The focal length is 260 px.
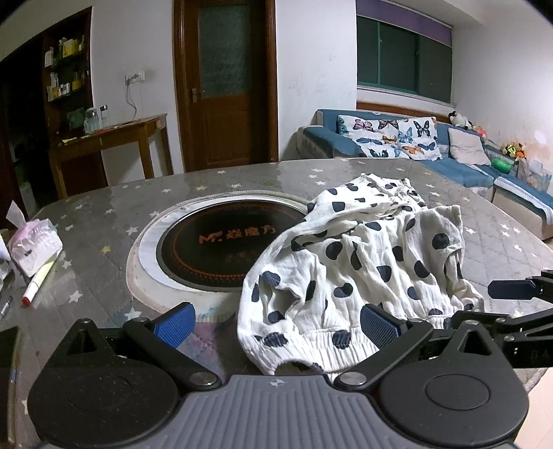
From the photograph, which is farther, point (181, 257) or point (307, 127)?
point (307, 127)

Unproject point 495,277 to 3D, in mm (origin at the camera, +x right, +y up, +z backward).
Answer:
(295, -48, -256)

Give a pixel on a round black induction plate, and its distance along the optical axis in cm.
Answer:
(221, 245), 34.6 cm

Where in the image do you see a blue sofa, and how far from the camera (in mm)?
(446, 159), 2237 mm

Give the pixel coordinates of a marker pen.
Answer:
(40,282)

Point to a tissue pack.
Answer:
[33,245]

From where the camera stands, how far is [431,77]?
8.425 feet

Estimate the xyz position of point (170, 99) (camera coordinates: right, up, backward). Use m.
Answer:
(-0.922, 1.221, -1.813)

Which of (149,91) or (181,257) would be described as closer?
(181,257)

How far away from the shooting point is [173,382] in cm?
5.5

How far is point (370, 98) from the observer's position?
7.625 ft

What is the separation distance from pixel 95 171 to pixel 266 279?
2550 millimetres

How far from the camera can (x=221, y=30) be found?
1701 millimetres

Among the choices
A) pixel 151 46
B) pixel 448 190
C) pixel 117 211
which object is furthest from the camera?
pixel 151 46

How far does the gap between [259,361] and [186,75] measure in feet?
7.735

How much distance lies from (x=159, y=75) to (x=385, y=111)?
224.4cm

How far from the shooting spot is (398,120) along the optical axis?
2.069m

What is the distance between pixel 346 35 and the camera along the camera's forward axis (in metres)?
1.721

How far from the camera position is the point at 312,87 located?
1991mm

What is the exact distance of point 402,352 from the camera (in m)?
0.070

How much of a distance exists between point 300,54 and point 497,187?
7.536ft
